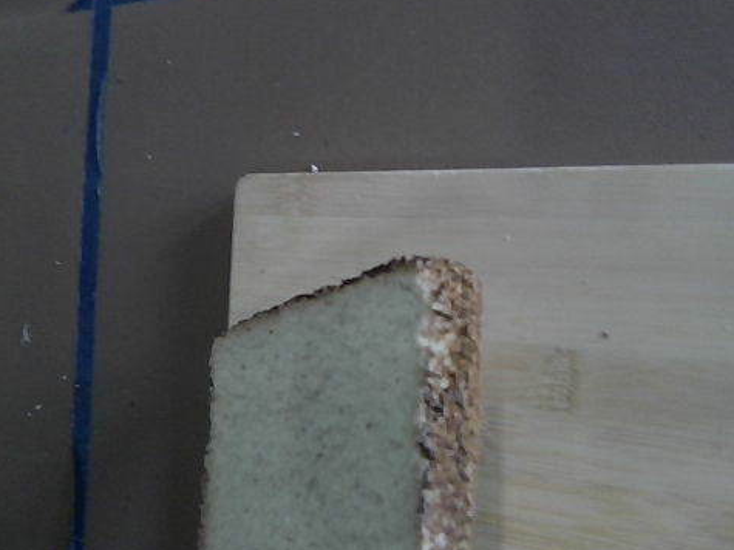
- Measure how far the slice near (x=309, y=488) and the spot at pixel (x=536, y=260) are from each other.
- They're about 0.111 m apart.
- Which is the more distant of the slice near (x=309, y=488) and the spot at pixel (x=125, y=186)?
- The spot at pixel (x=125, y=186) is further away.
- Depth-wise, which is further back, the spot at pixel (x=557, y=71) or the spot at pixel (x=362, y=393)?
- That's the spot at pixel (x=557, y=71).
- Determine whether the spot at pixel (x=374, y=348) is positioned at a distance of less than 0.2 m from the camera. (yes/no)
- yes
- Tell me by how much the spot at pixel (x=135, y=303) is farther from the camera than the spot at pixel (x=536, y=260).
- The spot at pixel (x=135, y=303) is farther by 0.066 m.
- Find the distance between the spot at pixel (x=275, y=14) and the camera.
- Estimated at 0.277 m.
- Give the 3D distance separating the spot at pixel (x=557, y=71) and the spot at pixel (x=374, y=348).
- roughly 0.134 m
